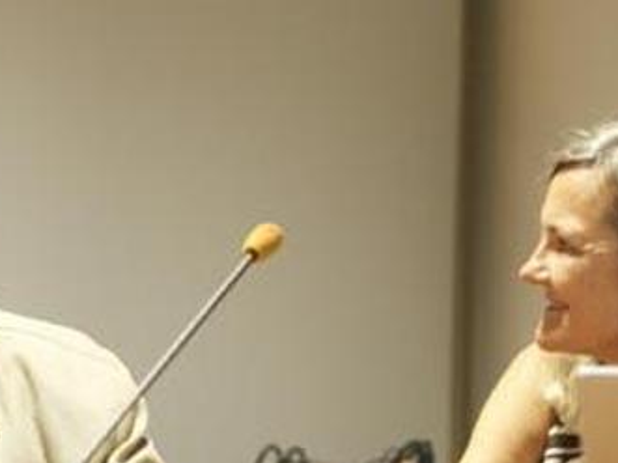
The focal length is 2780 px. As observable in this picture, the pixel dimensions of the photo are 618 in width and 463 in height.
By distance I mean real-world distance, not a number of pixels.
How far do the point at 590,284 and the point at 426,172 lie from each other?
1975mm

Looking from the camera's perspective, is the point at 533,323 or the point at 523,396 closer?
the point at 523,396

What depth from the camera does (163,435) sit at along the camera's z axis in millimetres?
5049

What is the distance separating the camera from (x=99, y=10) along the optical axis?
16.5 feet

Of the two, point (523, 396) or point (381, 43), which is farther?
point (381, 43)

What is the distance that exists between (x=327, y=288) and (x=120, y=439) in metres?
1.76

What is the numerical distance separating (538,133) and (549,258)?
188 cm

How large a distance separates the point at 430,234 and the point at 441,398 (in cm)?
30

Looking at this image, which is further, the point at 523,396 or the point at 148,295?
the point at 148,295

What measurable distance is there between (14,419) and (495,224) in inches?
78.0

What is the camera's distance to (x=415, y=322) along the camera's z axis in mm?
5128

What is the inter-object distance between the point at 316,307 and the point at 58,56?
66 centimetres

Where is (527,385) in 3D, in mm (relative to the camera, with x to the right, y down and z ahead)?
(258, 182, 3280)

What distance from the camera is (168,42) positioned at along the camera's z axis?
5.05 meters

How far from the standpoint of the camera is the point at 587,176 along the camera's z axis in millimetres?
3191

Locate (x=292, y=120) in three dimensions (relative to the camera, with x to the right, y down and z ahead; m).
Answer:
(-0.03, -0.20, 5.09)

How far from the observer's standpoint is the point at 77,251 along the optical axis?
16.5ft

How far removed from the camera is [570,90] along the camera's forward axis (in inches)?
193

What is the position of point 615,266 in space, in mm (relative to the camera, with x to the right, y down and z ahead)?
(347, 39, 3153)

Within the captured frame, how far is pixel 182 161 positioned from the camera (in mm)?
5053

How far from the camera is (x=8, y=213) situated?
5.01m
